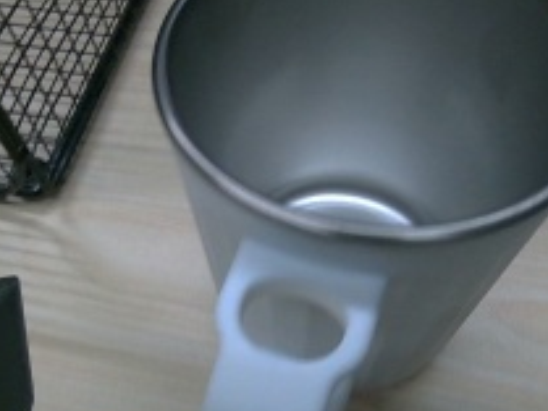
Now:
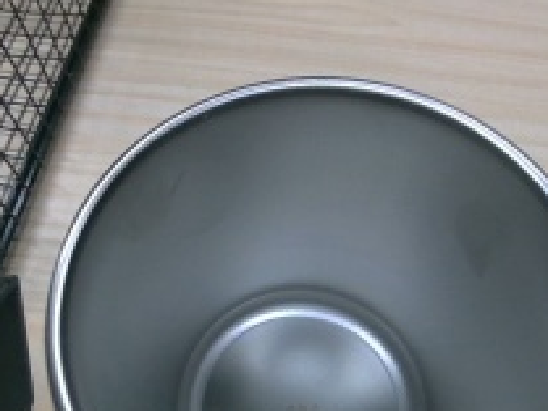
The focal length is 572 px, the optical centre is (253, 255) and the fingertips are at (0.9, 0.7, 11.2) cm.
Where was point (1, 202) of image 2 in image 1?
[74, 98]
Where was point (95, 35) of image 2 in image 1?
out of view
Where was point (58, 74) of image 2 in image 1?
[126, 10]
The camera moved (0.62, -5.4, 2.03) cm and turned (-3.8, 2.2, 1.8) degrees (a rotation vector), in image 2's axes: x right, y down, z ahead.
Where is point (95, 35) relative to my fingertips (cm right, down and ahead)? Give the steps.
In image 1: out of view, so can't triangulate
Depth ~ 25.5 cm
Right of the camera = (x - centre x) * depth / focal length = (95 - 253) * 25.5 / 572 = -7.0 cm
Down from the camera = (y - centre y) * depth / focal length = (35 - 255) * 25.5 / 572 = -9.8 cm
Offset = (right, down, depth) - fingertips = (-7.0, -9.8, 25.5) - (0.9, 0.7, 11.2) = (-7.9, -10.5, 14.3) cm
If I closed now, would that point be between the fingertips? no
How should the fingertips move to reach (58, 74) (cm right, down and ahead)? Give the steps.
In image 1: (126, 10)
Lens distortion: small
Corrected for the turn = (126, 10) rotated by (3.8, -2.2, -1.8) degrees = (90, -34)
Parallax in y = -34 - 74 = -108 px
Pixels from centre = -34 - 255 = -289 px
Depth = (focal length * move down - pixels from centre * move ahead) / parallax = (572 * (-5.4) - (-289) * 2.03) / (-108) = (-3088.8 - (-586.67)) / (-108) = -2502.13 / (-108) = 23.2 cm
Right of the camera = (x - centre x) * depth / focal length = (58 - 253) * 23.2 / 572 = -7.9 cm
Down from the camera = (y - centre y) * depth / focal length = (74 - 255) * 23.2 / 572 = -7.3 cm
Offset = (right, down, depth) - fingertips = (-7.9, -7.3, 23.2) - (0.9, 0.7, 11.2) = (-8.8, -8.0, 12.0) cm
If I closed now, would that point be between the fingertips? no
